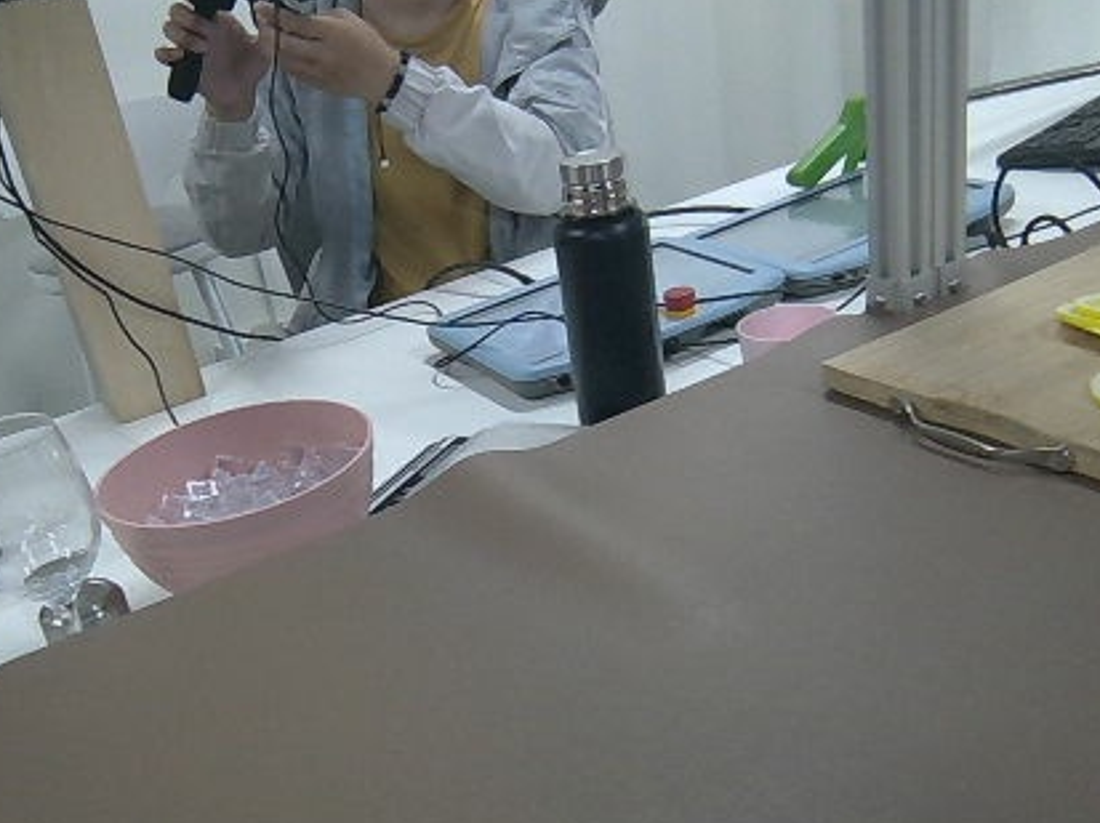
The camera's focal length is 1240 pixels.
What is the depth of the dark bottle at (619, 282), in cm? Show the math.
True size ≈ 6.6 cm
Endpoints: (563, 291), (653, 278)
Apparent size = sqrt((653 - 563)^2 + (291 - 278)^2) = 91 px
Depth = focal length * true size / apparent size = 1240 * 6.6 / 91 = 89.9 cm
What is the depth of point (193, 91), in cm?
128.5
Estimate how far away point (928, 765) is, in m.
0.459
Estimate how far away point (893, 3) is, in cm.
74.3
